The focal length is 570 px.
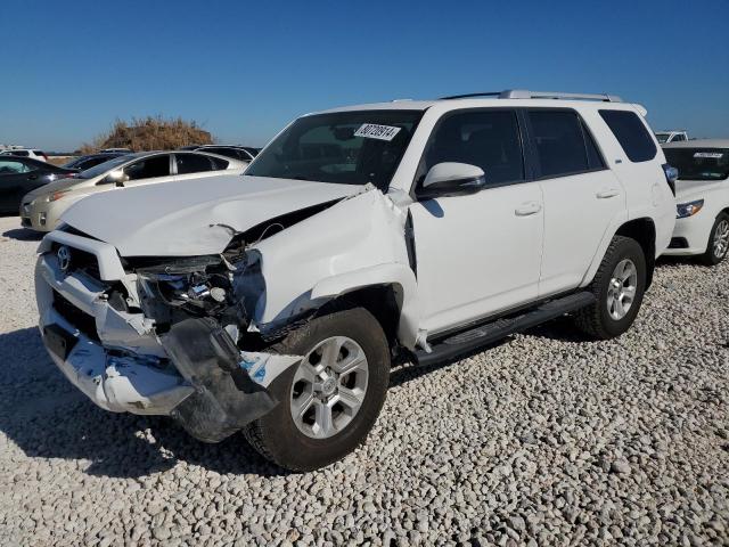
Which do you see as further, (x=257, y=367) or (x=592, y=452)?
(x=592, y=452)

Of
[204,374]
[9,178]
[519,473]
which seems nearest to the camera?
[204,374]

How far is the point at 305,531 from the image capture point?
2645 millimetres

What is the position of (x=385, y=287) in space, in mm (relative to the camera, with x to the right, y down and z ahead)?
(117, 79, 3184)

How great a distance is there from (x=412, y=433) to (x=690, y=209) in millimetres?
5795

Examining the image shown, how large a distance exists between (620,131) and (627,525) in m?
3.48

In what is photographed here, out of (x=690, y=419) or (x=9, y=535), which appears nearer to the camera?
(x=9, y=535)

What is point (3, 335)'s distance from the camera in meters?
5.20

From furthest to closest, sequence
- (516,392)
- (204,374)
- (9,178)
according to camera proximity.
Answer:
1. (9,178)
2. (516,392)
3. (204,374)

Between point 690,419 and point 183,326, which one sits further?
point 690,419

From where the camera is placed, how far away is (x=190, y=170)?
11070mm

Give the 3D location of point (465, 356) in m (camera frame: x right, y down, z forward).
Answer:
(0.82, 0.67, 4.62)

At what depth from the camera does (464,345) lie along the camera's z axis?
3.50 metres

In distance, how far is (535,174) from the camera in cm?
409

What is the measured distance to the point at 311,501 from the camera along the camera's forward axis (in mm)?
2844

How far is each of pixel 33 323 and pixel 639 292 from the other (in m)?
5.65

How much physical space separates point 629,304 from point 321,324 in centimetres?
335

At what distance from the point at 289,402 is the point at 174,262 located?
910mm

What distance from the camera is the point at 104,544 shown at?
8.46 feet

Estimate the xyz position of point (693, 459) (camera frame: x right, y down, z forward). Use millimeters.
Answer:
(1811, 1026, 3146)

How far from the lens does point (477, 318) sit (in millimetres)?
3777

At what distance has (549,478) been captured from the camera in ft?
9.89

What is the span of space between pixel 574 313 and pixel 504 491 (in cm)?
233
